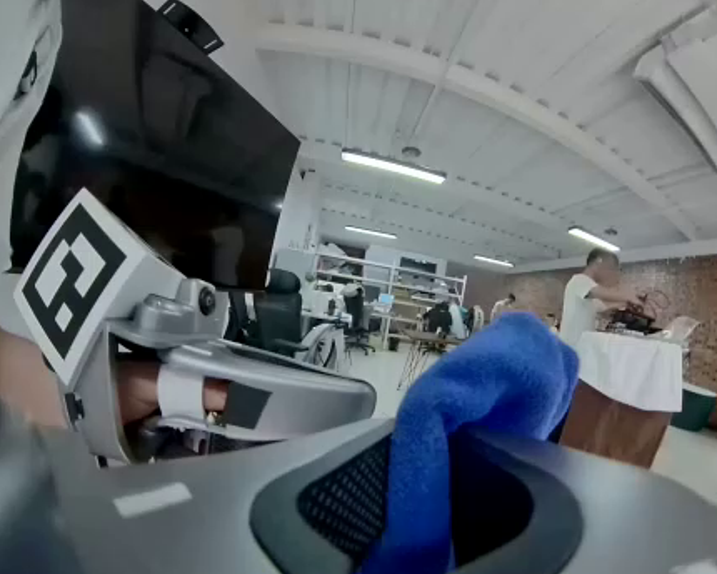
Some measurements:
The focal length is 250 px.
The straight-line distance between the surface at x=617, y=127 and the surface at x=491, y=70 is 1.29 m.
The segment joining the surface at x=416, y=89 and the surface at x=419, y=227 has a length of 2.89 m.
The estimated depth of the surface at x=227, y=189 from the camera is 0.87 m.
